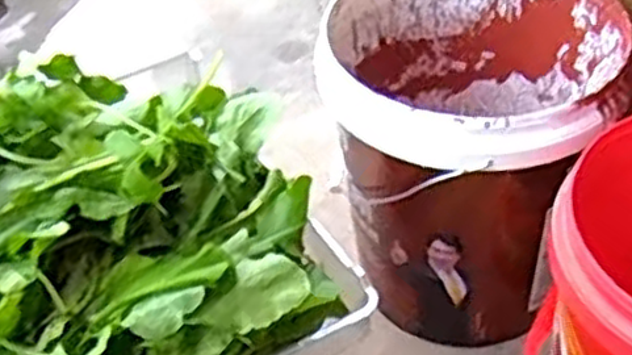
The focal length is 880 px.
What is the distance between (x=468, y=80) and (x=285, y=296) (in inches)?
22.24

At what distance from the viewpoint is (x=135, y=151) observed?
66.4cm

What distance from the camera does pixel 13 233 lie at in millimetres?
653

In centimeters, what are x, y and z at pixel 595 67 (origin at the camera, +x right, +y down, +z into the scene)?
(33.1, -13.0, 101.6)

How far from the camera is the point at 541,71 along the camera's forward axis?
1116 millimetres

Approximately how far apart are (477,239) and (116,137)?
1.728ft

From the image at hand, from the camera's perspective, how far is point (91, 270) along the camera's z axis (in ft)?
2.31

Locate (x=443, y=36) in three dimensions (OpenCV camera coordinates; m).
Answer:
(0.165, -0.181, 1.126)

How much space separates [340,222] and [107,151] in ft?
2.04

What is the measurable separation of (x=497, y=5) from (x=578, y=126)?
0.30 m

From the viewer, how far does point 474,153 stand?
2.753 feet

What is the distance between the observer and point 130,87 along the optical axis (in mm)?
943

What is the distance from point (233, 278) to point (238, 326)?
39 millimetres

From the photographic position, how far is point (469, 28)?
111.8 centimetres

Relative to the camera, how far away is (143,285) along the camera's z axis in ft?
2.23

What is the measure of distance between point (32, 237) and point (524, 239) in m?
0.61

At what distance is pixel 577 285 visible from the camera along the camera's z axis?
0.72m

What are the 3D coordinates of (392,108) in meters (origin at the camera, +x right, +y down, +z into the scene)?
(0.075, -0.067, 0.850)
